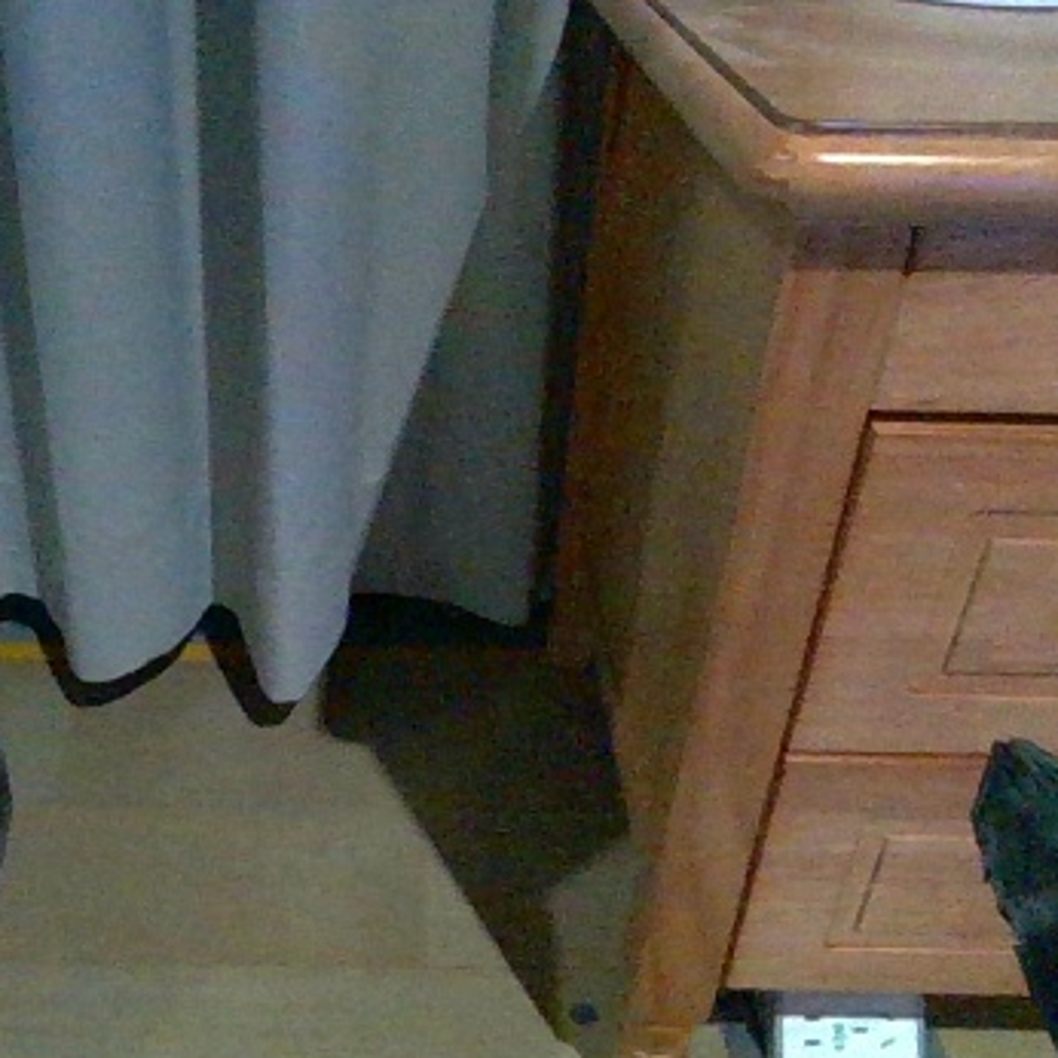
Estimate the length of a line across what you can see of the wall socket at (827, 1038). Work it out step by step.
Physical span ~ 8.5 cm
Endpoints: (762, 1038), (924, 1038)
Span in pixels = 924 - 762 = 162 px
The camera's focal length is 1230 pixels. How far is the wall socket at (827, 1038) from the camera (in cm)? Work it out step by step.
Distance from the camera = focal length * physical span / span in pixels = 1230 * 8.5 / 162 = 64.5 cm
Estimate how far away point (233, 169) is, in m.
0.693
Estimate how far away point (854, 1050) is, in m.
0.626
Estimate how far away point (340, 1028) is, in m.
0.664
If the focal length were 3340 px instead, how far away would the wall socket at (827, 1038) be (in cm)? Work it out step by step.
Distance from the camera = focal length * physical span / span in pixels = 3340 * 8.5 / 162 = 175.2 cm
